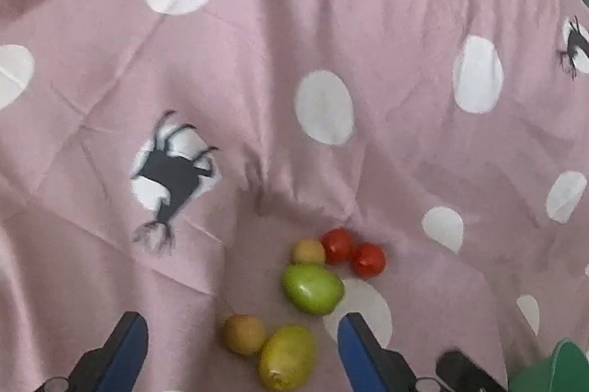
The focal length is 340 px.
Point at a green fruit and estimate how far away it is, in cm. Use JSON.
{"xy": [314, 290], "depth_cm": 22.5}
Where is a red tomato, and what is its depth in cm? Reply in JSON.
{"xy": [338, 242], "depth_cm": 26.6}
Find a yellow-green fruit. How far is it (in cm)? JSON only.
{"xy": [289, 353], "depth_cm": 18.5}
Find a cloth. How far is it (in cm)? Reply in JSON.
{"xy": [398, 75], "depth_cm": 27.2}
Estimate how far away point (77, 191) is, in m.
0.223
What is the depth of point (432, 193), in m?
0.335
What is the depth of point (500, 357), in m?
0.240
